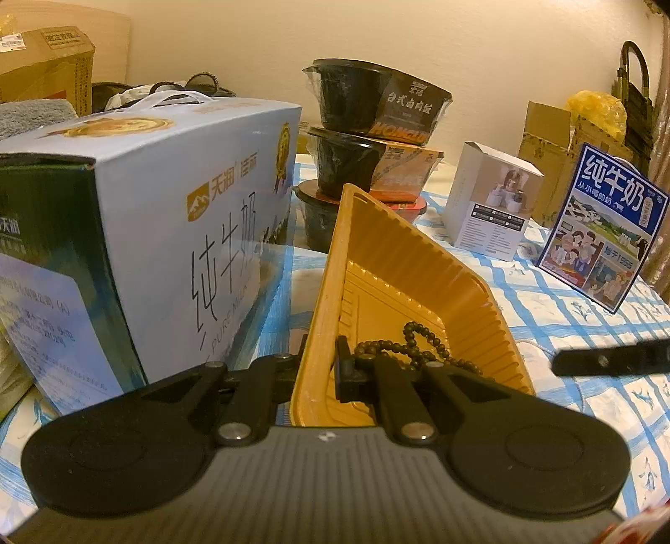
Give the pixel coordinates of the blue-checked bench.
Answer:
(557,301)

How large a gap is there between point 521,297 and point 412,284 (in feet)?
0.772

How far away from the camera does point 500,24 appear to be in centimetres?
89.9

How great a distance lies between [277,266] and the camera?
328 mm

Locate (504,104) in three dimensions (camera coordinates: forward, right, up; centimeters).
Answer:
(111.5, 81.9, 73.5)

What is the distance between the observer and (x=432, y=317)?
0.351 m

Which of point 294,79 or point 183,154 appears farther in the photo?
point 294,79

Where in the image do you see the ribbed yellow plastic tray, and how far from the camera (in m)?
(390, 268), 0.342 m

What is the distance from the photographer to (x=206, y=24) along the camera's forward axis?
2.930 feet

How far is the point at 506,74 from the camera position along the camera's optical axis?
1.033 m

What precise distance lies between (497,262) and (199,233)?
1.815 feet

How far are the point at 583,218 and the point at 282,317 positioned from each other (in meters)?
0.592

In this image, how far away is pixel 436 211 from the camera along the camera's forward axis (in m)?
0.690

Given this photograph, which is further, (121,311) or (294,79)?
(294,79)

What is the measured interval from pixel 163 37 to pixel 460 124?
1328 mm

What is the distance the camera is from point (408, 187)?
425 millimetres

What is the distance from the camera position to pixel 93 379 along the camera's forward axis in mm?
95

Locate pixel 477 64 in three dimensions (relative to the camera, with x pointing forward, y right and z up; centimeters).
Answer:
(102.3, 65.6, 86.8)

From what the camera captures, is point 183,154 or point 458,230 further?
point 458,230
